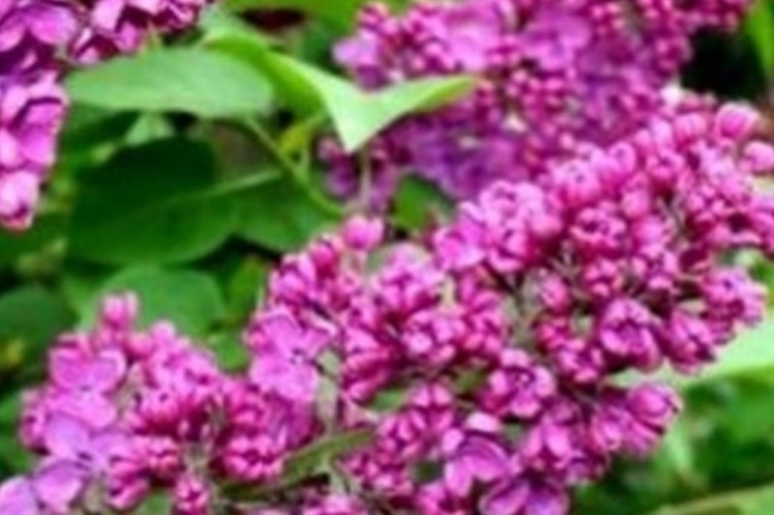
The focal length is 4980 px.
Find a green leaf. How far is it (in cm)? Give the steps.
Location: (361, 102)
Opposite edges: (279, 82), (467, 92)
Size in the image = √((467 − 279)² + (92 − 82)²) = 188 px
Physical size ≈ 5.1 cm
Depth = focal length × physical size / size in the image = 4980 × 5.1 / 188 = 135.1 cm
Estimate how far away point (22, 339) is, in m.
1.57
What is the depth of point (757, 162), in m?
1.15
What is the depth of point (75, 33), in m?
1.05
